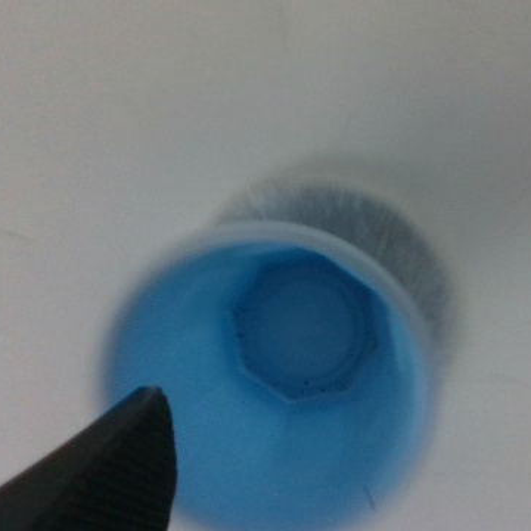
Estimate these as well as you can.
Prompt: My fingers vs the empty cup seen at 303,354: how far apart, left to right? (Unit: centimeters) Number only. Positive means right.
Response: -1.7

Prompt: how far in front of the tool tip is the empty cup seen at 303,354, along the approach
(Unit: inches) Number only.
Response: 3.5

